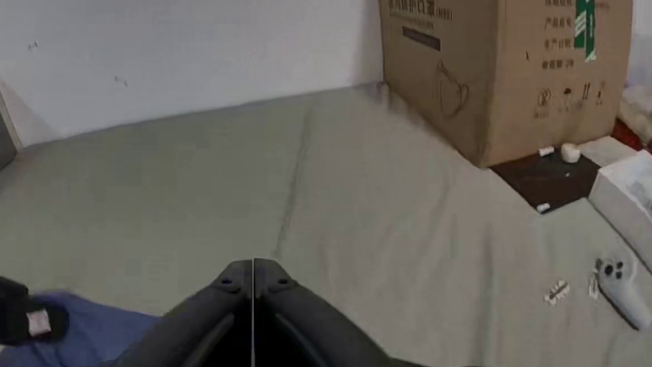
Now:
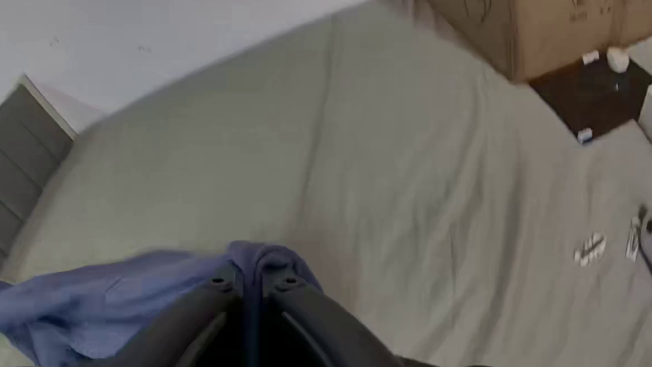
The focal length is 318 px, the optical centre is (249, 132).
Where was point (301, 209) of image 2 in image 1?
[277, 254]
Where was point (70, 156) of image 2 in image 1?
[13, 165]
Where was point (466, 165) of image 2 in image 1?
[440, 227]
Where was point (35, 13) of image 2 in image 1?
[28, 9]
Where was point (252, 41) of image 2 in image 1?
[228, 103]
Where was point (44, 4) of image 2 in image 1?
[39, 4]
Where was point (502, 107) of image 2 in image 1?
[468, 184]
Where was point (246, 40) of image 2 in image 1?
[222, 100]
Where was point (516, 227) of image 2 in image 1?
[490, 276]
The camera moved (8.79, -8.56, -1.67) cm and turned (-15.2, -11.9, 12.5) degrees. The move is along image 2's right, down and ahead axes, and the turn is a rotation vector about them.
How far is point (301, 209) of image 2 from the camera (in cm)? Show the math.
In image 1: (277, 254)
Lens distortion: small
Without the rotation = (277, 254) rotated by (15.2, 11.9, -12.5) degrees = (359, 152)
Parallax in x = 359 - 301 = 58 px
Pixels from centre = 359 - 249 = 110 px
Depth = (focal length · move right - pixels from centre · move ahead) / parallax = (318 · 8.79 - 110 · (-1.67)) / 58 = (2795.22 - (-183.7)) / 58 = 2978.92 / 58 = 51.4 cm
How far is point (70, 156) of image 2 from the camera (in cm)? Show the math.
In image 1: (13, 165)
Lens distortion: too large to triangulate
Estimated depth ≈ 131.0 cm
